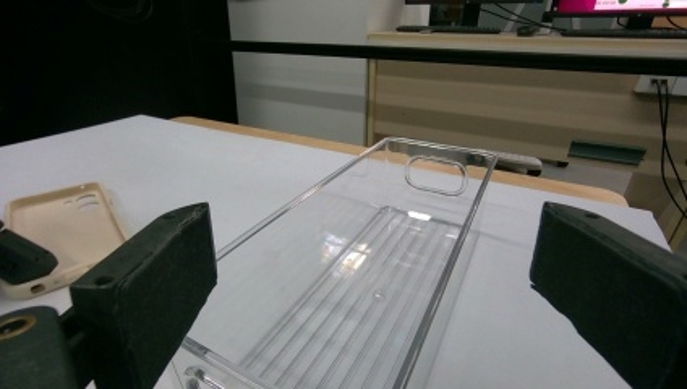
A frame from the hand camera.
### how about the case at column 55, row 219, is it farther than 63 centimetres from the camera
No

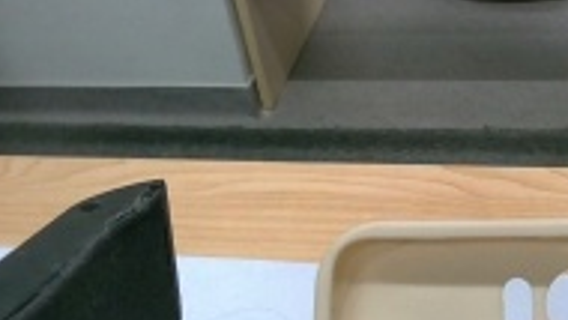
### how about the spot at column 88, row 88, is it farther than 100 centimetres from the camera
Yes

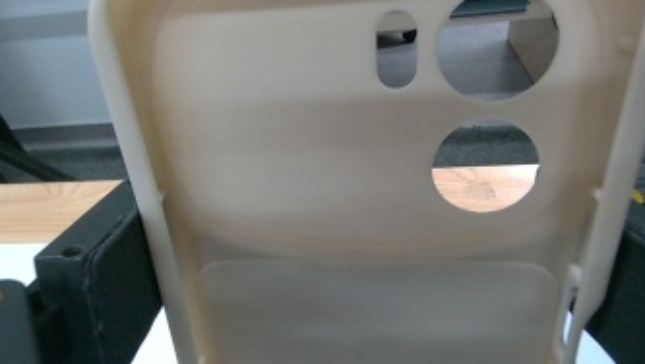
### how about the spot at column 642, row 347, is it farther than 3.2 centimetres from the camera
Yes

